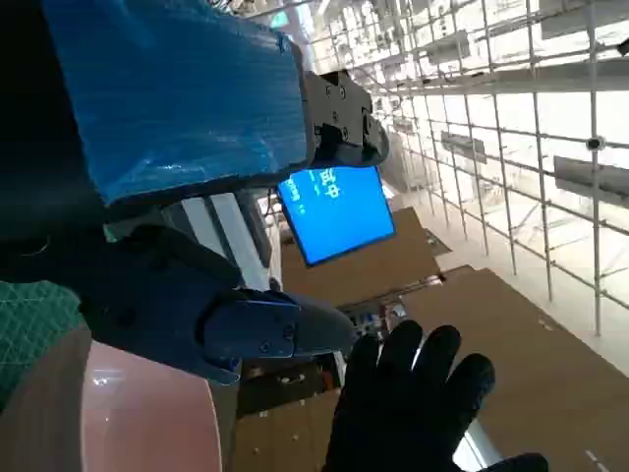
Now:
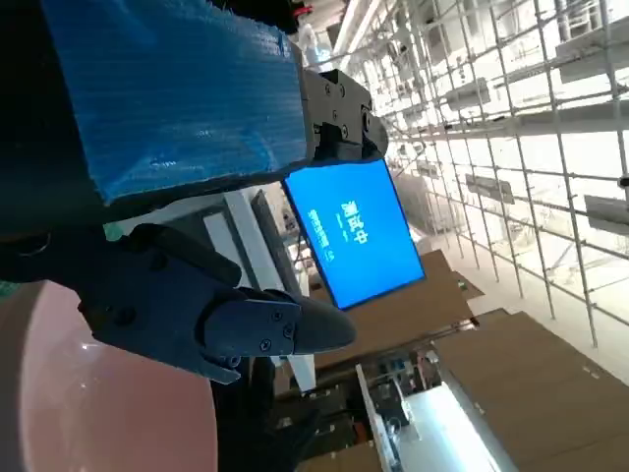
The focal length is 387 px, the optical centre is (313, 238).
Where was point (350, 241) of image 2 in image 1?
[321, 195]
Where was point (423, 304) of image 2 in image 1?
[393, 260]
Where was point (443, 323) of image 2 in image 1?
[412, 278]
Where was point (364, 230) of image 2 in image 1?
[336, 184]
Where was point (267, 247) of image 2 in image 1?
[236, 200]
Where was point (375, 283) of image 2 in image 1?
[346, 239]
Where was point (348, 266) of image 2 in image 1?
[319, 221]
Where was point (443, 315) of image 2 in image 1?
[412, 270]
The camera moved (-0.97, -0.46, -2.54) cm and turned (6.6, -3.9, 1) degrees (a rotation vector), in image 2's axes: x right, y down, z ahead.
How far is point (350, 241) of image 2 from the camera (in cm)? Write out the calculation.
Match in image 1: (321, 195)
Lens distortion: small
With the camera's turn undone = (321, 195) rotated by (-6.6, 3.9, -1) degrees = (347, 239)
Shift in x = 347 - 350 = -3 px, too small to triangulate
Estimated depth ≈ 133.5 cm
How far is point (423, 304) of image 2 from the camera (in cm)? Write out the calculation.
Match in image 1: (393, 260)
Lens distortion: small
With the camera's turn undone = (393, 260) rotated by (-6.6, 3.9, -1) degrees = (423, 304)
Shift in x = 423 - 423 = 0 px, too small to triangulate
Estimated depth ≈ 381.7 cm
